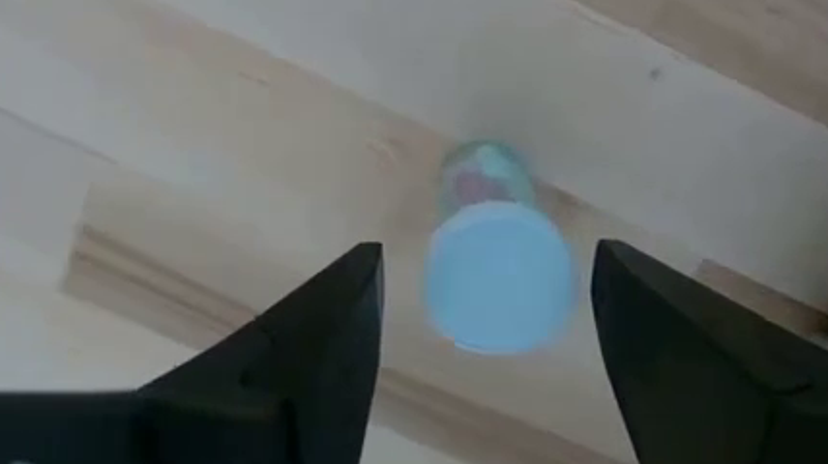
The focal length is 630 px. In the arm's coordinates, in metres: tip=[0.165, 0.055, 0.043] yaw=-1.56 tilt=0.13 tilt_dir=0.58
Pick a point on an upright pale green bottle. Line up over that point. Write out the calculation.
Upright pale green bottle: at (496, 271)
Spot straight below the gripper: (490, 267)
Gap right in the image ≈ 0.000 m
Gap up in the image ≈ 0.002 m
Image right, in the arm's axes = (cos(yaw), sin(yaw)) = (cos(-1.56), sin(-1.56)) = (0.011, -1.000)
Image up, in the arm's axes = (-sin(yaw), cos(yaw)) = (1.000, 0.011)
Move = gap right × image right + gap up × image up = 0.000 × (0.011, -1.000) + 0.002 × (1.000, 0.011) = (0.002, 0.000) m
New position = tip + move = (0.165, 0.055) + (0.002, 0.000) = (0.167, 0.055) m
Distance to move = √(0.002² + 0.000²) = 0.002 m
Already lined up (within 0.02 m)? 0.002 < 0.02, so yes
